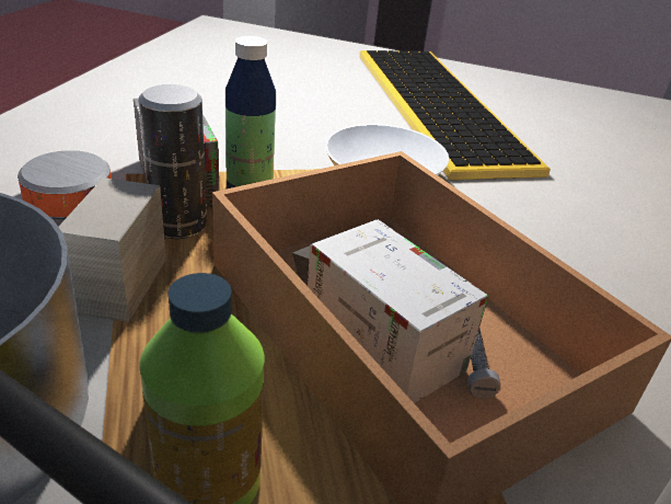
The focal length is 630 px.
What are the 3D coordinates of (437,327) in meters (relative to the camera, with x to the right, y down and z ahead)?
(0.066, 0.049, 0.411)

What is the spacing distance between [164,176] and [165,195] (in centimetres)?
1.9

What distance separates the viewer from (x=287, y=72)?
99.5 centimetres

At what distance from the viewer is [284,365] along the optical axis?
473mm

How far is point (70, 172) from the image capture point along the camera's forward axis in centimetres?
61.2

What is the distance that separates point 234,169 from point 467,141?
1.034 ft

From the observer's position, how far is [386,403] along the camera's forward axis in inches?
14.40

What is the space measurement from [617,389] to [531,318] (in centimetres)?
11.1

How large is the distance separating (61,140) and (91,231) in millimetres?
337

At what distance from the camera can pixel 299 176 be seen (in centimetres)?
55.9

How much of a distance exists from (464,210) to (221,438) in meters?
0.318

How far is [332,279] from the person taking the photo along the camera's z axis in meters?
0.462

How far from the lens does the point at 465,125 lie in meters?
0.843

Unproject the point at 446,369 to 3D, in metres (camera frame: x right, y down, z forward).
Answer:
(0.080, 0.085, 0.454)

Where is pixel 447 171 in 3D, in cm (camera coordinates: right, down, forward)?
(13.2, -9.5, 74.6)

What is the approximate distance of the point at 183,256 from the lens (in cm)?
57.3

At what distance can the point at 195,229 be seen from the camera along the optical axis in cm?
59.3
